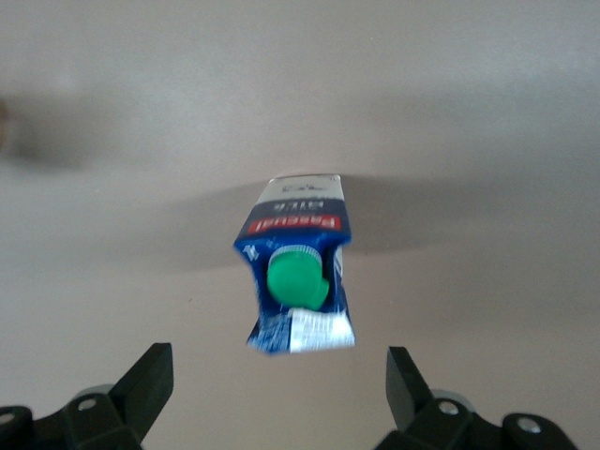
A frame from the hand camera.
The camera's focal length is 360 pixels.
Are my finger tips less than 0.02 m off from the green cap? -> no
